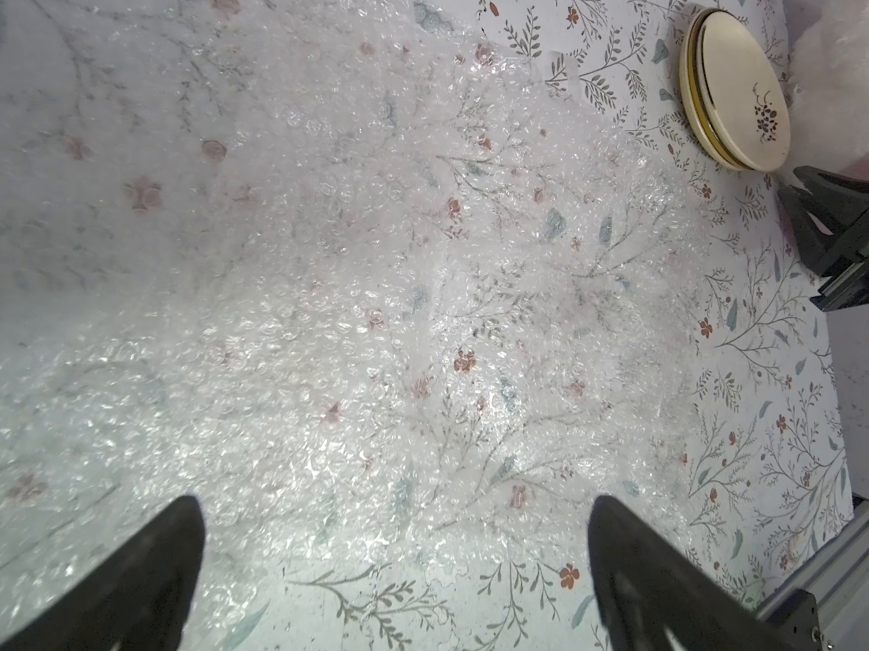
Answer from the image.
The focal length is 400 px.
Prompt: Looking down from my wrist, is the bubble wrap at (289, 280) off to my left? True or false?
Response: true

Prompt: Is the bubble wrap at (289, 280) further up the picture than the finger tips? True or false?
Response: true

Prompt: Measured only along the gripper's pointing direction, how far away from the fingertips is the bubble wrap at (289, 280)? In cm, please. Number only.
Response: 12.7

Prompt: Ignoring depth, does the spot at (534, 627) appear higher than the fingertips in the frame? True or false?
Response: false

